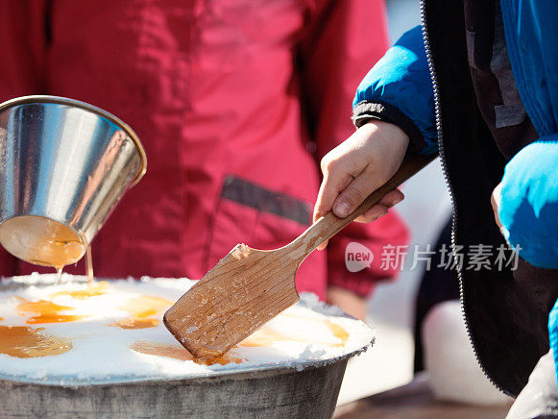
The metal bowl rim at (74, 381) and the wooden paddle at (257, 283): how much farther off is the second one, in mm?
125
Which one is less deep in the scene, the metal ladle or pixel (171, 407)?
pixel (171, 407)
Estimate the distance from the camera to pixel (274, 287). Report lengths in mm.
902
Verify: pixel (553, 81) has smaller depth from the camera than pixel (487, 169). Reply YES or NO.
YES.
Estimate the true distance between the wooden paddle at (257, 283) and the metal bowl rim at (74, 381). Report lengths in mm.
198
